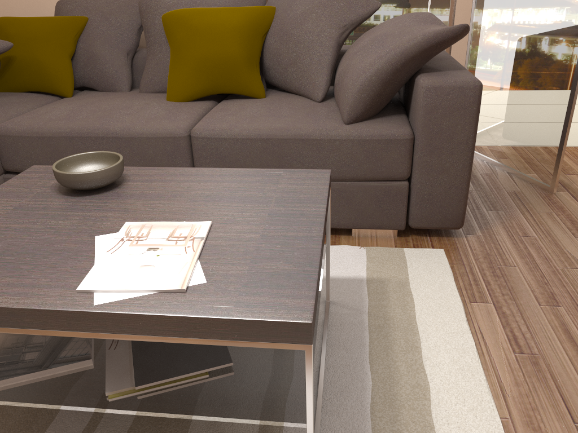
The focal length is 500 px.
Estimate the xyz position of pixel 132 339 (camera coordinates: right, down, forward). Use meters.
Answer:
(-0.33, 0.26, 1.05)

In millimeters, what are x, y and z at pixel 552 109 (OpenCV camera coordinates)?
(1466, -599, 2787)

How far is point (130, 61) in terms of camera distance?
3.14m

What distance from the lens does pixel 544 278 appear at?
209 centimetres

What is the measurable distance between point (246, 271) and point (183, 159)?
135cm

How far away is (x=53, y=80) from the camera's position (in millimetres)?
2983

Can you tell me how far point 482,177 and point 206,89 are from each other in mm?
1764

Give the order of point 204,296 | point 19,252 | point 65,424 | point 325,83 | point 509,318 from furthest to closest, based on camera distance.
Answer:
1. point 325,83
2. point 509,318
3. point 65,424
4. point 19,252
5. point 204,296

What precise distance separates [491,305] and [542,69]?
160cm

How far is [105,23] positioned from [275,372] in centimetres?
265

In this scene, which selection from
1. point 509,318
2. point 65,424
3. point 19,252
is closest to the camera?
point 19,252

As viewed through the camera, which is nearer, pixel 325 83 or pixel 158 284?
pixel 158 284

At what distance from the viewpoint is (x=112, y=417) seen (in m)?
1.48

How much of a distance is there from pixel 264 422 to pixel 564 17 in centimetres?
259

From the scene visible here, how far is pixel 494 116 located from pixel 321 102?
1355 mm

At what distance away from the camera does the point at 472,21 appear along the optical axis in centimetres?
329

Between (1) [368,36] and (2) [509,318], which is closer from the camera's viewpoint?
(2) [509,318]

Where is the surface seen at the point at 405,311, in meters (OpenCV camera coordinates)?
(0.44, 0.36, 1.90)

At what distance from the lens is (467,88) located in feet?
6.85

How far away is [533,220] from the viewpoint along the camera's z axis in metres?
2.57

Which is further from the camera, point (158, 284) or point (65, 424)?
point (65, 424)

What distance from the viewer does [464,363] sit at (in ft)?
5.38

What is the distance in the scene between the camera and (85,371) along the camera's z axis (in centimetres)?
128
